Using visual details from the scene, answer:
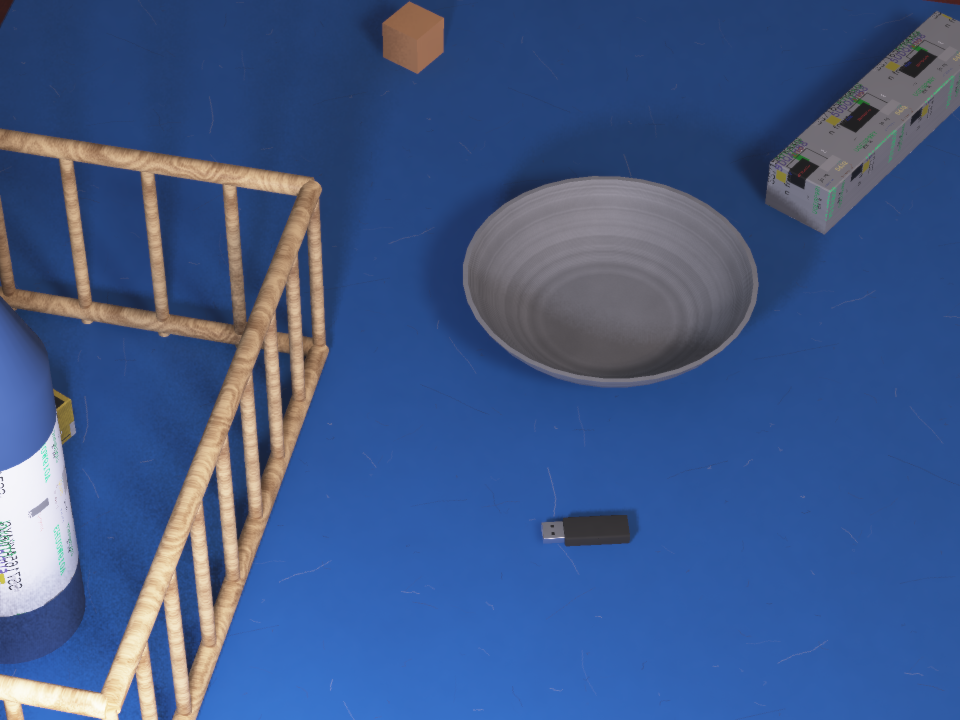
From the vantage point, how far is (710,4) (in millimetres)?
1796

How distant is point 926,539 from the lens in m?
1.469

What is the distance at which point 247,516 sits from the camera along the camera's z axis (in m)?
1.461

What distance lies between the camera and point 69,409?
150.0 centimetres

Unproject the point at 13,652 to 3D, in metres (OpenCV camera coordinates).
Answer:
(-0.246, 0.154, 1.396)

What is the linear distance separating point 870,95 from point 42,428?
2.057 feet

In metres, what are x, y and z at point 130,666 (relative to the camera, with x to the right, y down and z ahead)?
(-0.162, 0.142, 1.228)

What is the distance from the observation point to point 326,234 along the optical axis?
1.635 meters

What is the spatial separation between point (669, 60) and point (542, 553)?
0.434 meters

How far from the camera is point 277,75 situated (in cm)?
174.0

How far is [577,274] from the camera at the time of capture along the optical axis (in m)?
1.606

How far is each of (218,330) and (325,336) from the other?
2.53 inches

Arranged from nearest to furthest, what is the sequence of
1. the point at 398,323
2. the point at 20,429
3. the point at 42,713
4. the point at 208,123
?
1. the point at 20,429
2. the point at 42,713
3. the point at 398,323
4. the point at 208,123

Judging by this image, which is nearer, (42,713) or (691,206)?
(42,713)

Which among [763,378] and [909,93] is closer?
[763,378]

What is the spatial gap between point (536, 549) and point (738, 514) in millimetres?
116

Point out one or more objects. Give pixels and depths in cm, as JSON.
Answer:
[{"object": "box", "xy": [869, 128], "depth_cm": 165.3}, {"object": "USB stick", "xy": [587, 530], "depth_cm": 146.1}]

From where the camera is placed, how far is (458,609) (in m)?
1.431
